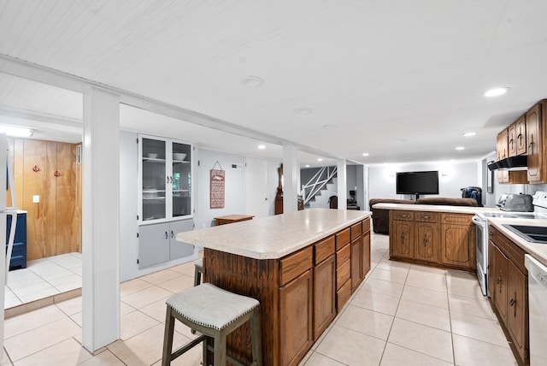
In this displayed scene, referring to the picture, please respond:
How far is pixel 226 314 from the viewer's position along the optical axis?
1.32 metres

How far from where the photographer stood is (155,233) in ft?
12.8

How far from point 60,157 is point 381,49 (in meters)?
5.21

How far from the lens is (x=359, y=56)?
164 cm

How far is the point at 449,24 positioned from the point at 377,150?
5058 mm

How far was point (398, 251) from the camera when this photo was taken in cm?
418

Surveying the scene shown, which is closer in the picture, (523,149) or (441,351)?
(441,351)

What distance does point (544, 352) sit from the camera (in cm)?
132

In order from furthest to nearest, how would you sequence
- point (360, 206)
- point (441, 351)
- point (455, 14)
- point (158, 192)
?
point (360, 206), point (158, 192), point (441, 351), point (455, 14)

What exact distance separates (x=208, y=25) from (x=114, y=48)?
0.66 m

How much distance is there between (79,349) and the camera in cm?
204

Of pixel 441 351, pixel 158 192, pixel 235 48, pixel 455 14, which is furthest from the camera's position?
pixel 158 192

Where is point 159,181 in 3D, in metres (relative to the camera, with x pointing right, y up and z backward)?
(-1.84, 0.02, -4.05)

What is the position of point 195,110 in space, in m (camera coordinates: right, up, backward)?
(-0.86, 0.80, -2.77)

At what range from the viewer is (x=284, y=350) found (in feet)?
5.22

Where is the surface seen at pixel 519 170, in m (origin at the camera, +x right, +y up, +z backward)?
(3.17, 0.16, -3.24)

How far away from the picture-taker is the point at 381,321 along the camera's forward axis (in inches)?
94.6

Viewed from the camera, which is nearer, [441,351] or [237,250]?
[237,250]

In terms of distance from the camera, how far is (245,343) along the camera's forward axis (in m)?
1.66

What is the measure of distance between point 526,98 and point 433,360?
98.6 inches

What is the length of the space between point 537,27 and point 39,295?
4817 millimetres

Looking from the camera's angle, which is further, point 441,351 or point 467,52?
point 441,351

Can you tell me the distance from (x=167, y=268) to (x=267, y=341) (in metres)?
3.06
